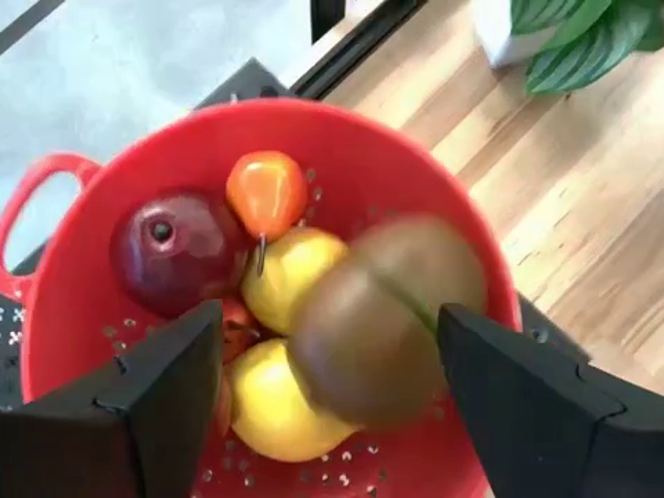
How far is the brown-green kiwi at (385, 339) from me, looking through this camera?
13.0 centimetres
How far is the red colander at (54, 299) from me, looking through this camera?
14.2 centimetres
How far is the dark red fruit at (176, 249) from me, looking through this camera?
14.0 centimetres
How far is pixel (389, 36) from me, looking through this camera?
39.5 centimetres
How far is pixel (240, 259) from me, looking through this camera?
15.7 centimetres
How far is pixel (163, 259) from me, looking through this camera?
14.0 centimetres
